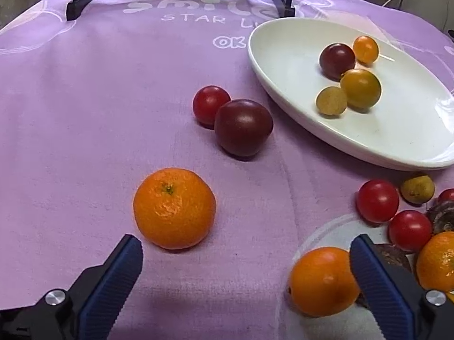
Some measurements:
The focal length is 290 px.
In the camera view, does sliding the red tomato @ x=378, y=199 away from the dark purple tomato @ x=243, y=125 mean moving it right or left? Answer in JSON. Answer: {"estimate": "right"}
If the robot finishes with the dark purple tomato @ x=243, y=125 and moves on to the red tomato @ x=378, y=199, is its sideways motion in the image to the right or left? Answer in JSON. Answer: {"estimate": "right"}
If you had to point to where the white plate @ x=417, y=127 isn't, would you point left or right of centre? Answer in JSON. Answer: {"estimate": "left"}
